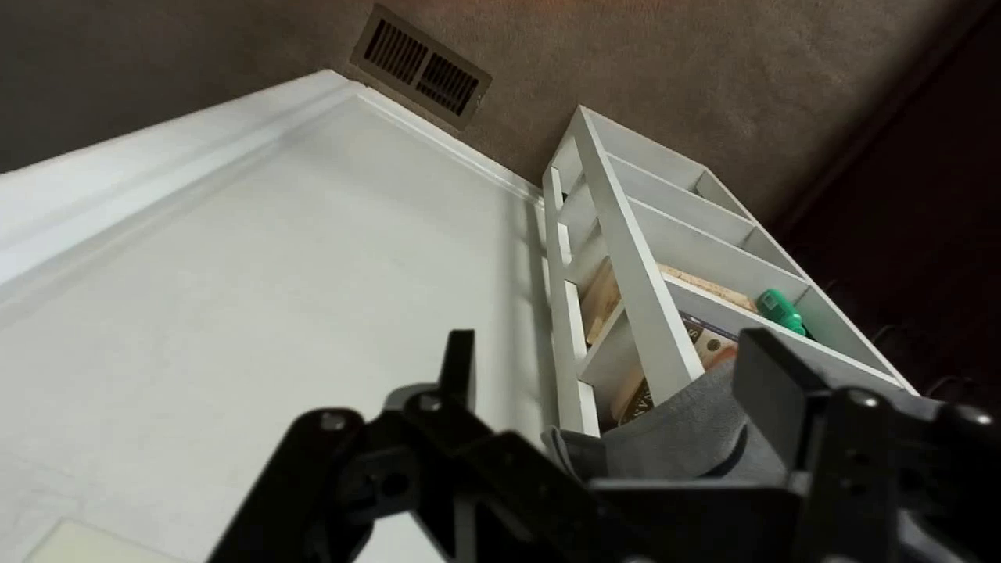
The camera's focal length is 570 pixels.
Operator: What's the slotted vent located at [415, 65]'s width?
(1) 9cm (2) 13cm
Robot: 2
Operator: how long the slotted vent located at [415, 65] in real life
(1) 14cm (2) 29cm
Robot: 2
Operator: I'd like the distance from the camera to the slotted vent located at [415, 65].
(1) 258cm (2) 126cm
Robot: 2
